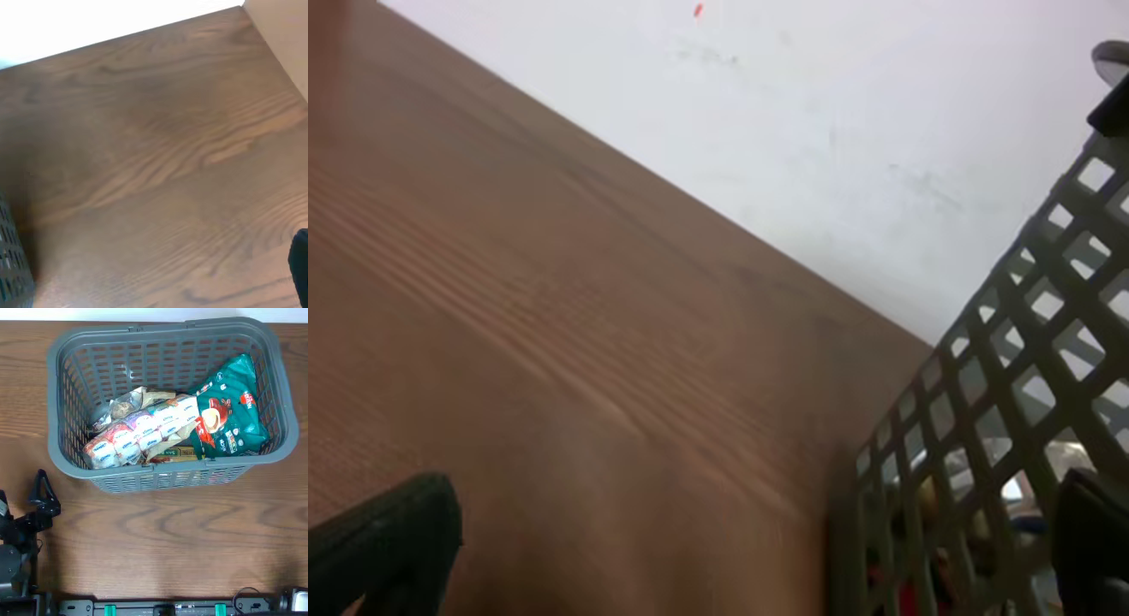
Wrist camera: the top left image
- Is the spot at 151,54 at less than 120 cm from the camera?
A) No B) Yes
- B) Yes
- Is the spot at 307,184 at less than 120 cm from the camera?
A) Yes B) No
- A) Yes
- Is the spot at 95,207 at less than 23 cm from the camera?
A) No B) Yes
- A) No
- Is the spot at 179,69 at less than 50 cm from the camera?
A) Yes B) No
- B) No
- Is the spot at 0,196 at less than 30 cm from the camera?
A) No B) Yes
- A) No
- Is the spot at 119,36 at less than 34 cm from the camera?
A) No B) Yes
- A) No
